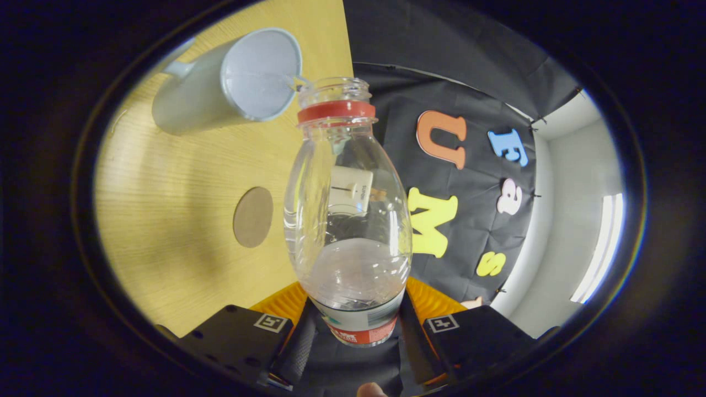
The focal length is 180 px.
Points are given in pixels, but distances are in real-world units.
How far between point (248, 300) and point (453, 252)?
95.1cm

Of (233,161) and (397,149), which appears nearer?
(233,161)

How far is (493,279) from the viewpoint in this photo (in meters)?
0.905

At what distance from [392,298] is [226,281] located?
0.258m

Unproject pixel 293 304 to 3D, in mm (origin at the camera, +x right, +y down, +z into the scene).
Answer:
(-41, 72, 94)

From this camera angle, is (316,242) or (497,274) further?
(497,274)

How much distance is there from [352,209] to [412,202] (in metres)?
0.783

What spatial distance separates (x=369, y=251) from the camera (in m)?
0.080

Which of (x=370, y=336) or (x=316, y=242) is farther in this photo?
(x=370, y=336)

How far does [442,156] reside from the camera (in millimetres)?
824

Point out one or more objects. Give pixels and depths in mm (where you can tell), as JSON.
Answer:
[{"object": "white wall", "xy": [574, 182]}, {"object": "black cloth wall", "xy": [474, 110], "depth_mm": 814}, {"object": "pale wood-grain table", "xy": [165, 182]}]

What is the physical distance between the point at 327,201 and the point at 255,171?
251mm

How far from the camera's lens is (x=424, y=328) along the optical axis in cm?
6.7

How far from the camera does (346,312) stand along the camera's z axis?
0.087 meters

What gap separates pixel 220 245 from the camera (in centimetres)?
19.4

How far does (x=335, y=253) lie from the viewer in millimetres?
79

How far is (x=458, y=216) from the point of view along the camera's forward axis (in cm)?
84.9

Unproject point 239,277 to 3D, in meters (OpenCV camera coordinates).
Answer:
(-0.199, 0.138, 0.230)
